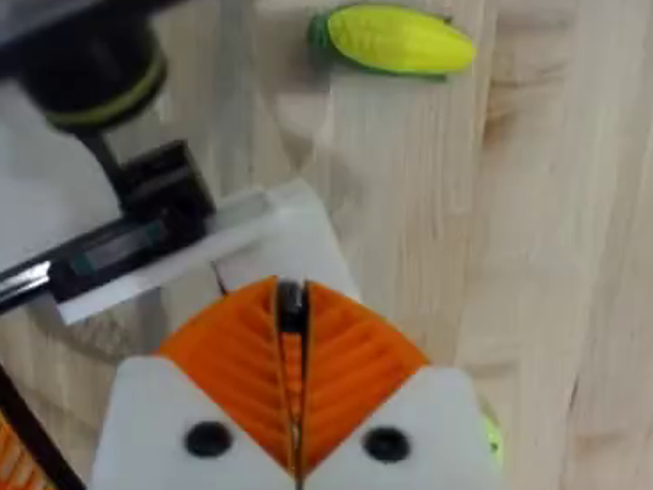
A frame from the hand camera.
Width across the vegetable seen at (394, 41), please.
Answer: 0.033 meters.
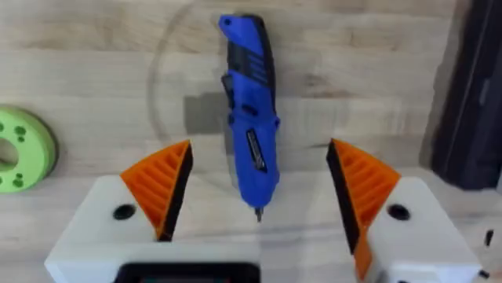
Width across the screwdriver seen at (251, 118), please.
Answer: 0.049 meters.
